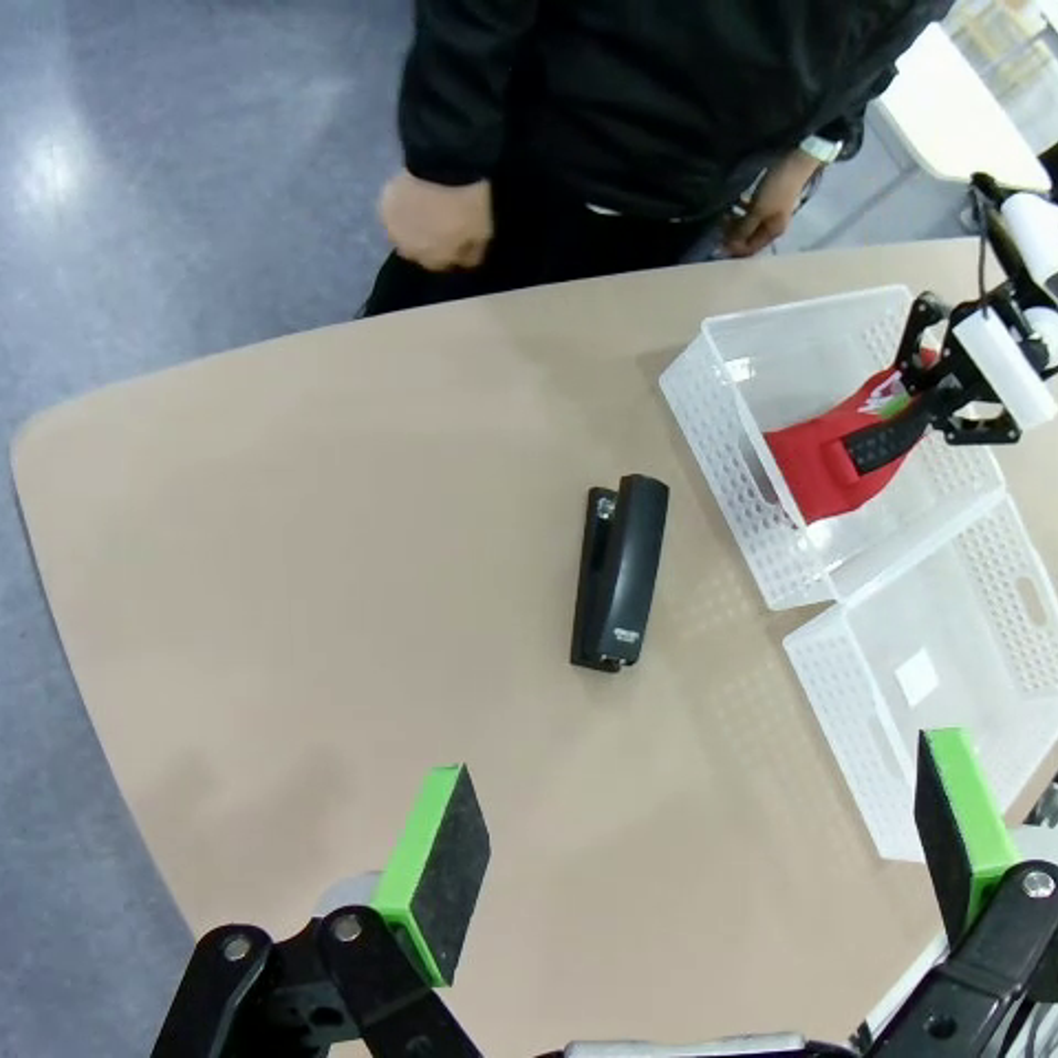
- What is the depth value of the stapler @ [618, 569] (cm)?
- That's 46.2 centimetres.
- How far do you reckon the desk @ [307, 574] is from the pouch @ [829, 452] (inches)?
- Best guess: 13.2 inches.
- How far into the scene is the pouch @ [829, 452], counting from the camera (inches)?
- About 20.4 inches.
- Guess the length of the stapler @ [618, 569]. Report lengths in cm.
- Around 11.7 centimetres, longest side.
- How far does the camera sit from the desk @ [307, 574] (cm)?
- Depth: 40.9 centimetres.
